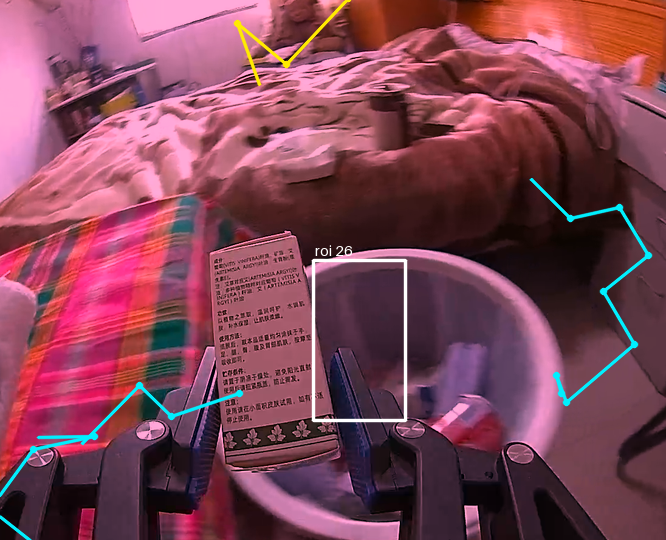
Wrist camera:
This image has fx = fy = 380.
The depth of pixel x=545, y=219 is 675 mm.
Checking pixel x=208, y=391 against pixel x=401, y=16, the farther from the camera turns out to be pixel x=401, y=16.
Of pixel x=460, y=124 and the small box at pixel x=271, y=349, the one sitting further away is pixel x=460, y=124.
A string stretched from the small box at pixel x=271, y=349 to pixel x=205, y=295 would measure 276 mm.
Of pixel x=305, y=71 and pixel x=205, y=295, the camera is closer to pixel x=205, y=295.
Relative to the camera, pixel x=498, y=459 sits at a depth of 74 mm.
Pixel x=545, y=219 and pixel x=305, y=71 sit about 1251 mm from each other.
